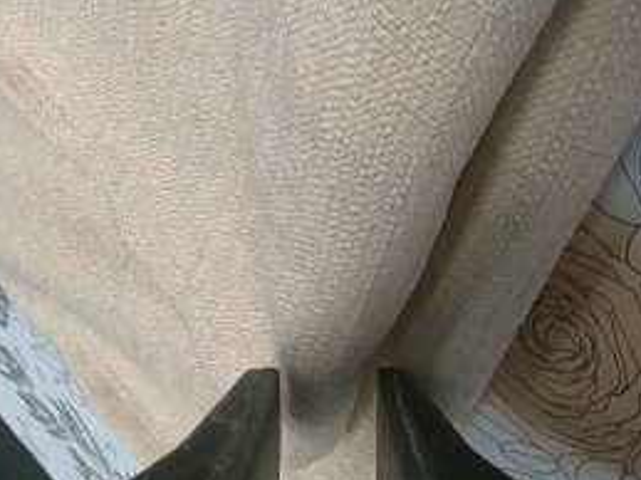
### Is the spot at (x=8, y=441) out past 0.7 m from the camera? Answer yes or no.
No.

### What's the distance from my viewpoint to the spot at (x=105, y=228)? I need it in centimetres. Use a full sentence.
Measured from the camera, the spot at (x=105, y=228) is 20.3 cm away.

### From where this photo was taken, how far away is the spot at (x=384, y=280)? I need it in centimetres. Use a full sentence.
The spot at (x=384, y=280) is at a depth of 13.3 cm.

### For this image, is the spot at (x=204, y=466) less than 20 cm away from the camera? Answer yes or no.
Yes.

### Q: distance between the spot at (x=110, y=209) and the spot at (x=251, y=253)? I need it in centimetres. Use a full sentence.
A string stretched from the spot at (x=110, y=209) to the spot at (x=251, y=253) would measure 5.0 cm.

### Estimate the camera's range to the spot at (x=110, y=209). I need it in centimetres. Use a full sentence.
The distance from the camera to the spot at (x=110, y=209) is 19.7 cm.

